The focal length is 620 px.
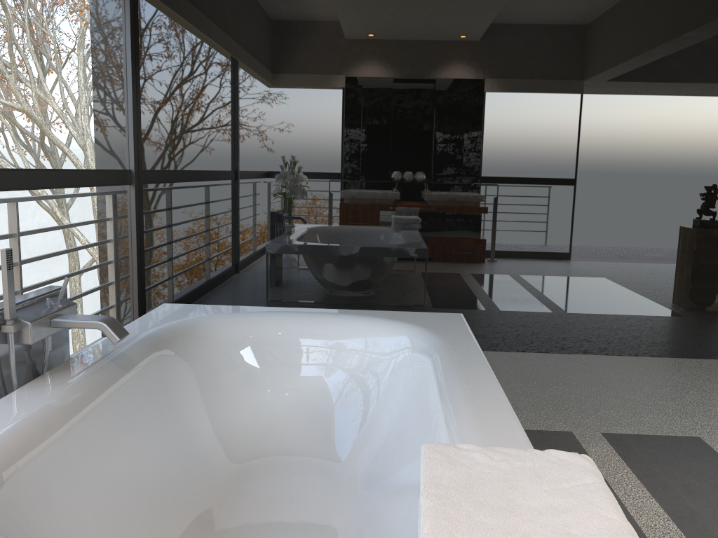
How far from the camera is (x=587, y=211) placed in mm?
3776

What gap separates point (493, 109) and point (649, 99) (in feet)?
3.00

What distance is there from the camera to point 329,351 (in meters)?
2.55

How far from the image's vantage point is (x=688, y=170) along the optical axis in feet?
12.2

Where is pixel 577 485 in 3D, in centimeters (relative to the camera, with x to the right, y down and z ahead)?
(34, 35, 97)

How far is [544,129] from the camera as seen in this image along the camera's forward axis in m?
3.72

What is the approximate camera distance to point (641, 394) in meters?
3.22

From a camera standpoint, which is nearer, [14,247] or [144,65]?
[144,65]

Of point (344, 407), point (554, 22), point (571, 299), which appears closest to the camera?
point (344, 407)

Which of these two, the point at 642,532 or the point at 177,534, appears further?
the point at 642,532

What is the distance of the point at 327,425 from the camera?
245 cm

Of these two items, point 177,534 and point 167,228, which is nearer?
point 177,534

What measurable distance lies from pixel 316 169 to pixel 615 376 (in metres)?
2.12

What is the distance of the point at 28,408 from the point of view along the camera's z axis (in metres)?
1.54

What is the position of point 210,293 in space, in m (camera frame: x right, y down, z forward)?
(-0.95, 0.20, 3.96)

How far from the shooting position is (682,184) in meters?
3.73

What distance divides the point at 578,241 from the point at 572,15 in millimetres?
1325

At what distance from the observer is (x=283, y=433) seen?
243 centimetres

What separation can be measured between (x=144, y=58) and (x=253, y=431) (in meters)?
2.49

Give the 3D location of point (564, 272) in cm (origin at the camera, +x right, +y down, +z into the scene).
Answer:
(127, 6, 384)

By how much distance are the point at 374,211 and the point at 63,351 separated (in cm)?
220

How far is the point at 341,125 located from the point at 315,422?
197 cm

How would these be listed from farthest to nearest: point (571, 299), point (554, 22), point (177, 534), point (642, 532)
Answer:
point (571, 299)
point (554, 22)
point (642, 532)
point (177, 534)
